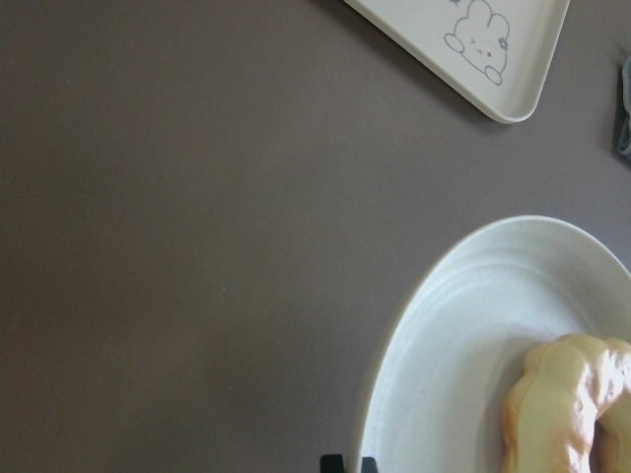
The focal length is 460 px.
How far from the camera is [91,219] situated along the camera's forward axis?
225 millimetres

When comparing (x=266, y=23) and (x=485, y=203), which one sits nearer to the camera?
(x=266, y=23)

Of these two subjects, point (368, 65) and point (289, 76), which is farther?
point (368, 65)

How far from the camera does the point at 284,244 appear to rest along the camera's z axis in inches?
10.41

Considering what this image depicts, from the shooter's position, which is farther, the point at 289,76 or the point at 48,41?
the point at 289,76

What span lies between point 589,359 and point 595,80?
1.045 ft

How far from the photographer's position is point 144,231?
235 millimetres

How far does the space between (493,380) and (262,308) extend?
12.2cm

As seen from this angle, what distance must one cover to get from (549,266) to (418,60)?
181mm

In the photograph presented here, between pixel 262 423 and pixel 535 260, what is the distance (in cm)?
16.0

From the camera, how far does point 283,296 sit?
0.850 ft

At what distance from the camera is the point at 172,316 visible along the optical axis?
0.233m

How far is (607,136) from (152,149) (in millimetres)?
382

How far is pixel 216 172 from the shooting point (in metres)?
0.255

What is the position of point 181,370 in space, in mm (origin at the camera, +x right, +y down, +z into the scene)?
(-68, 66, 231)

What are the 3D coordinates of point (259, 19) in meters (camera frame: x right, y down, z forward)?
(-0.034, -0.135, 0.281)

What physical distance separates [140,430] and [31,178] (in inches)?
5.15

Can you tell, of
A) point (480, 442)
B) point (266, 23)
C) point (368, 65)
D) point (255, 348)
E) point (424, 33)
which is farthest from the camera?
point (424, 33)

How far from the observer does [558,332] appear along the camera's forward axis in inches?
8.69

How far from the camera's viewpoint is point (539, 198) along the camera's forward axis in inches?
14.00

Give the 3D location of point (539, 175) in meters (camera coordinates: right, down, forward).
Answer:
(0.176, -0.050, 0.360)

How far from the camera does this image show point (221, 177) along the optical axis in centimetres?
25.5

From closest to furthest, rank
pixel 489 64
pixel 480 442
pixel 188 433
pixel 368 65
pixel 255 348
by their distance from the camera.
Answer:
pixel 480 442 < pixel 188 433 < pixel 255 348 < pixel 368 65 < pixel 489 64
